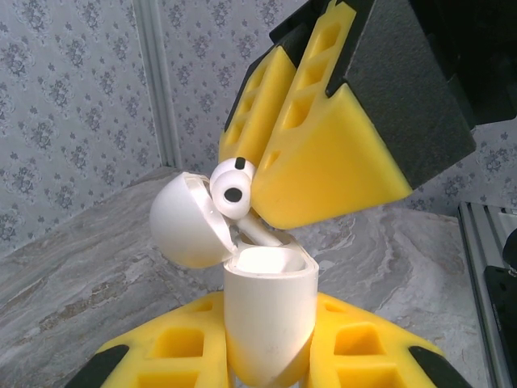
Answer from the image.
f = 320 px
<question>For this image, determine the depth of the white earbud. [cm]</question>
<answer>It's roughly 8.6cm from the lens.</answer>
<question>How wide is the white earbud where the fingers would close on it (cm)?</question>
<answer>Approximately 1.2cm.</answer>
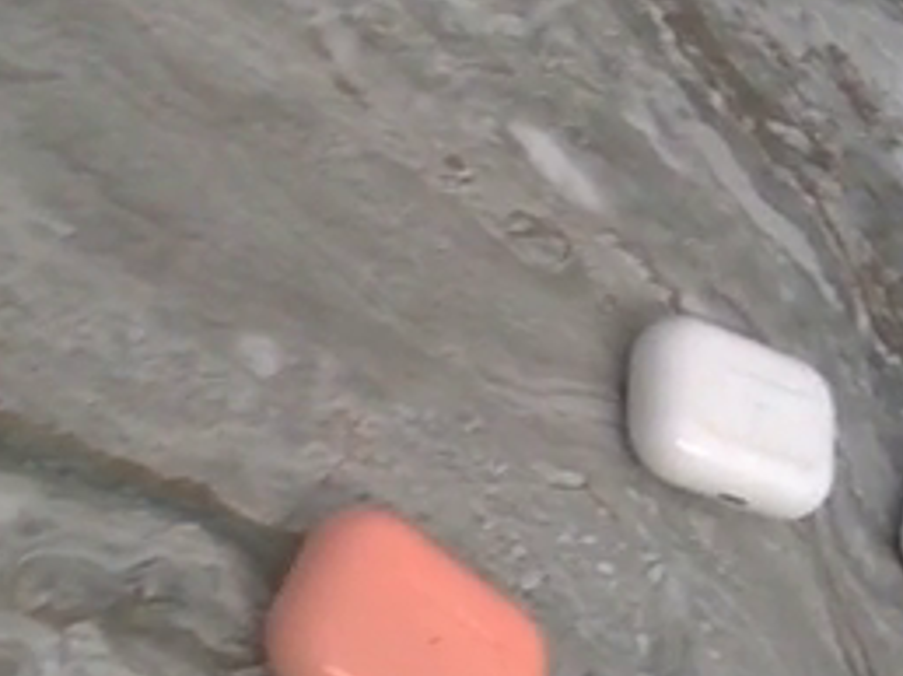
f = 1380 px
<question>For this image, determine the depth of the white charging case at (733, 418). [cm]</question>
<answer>It's roughly 34.0cm from the lens.</answer>
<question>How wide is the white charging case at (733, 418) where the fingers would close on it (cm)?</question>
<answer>Approximately 4.1cm.</answer>
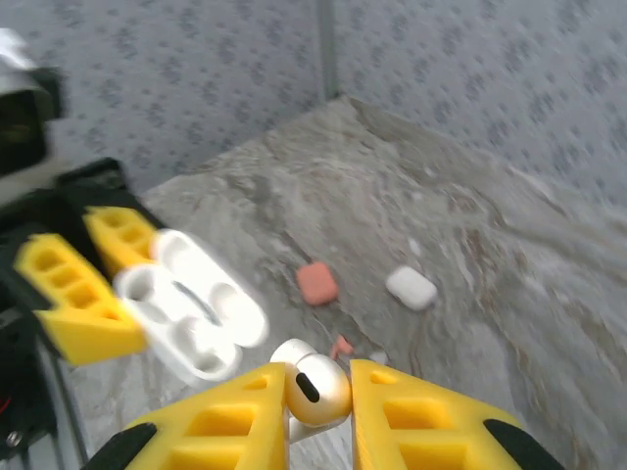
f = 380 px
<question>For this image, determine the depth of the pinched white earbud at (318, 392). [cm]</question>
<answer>It's roughly 8.2cm from the lens.</answer>
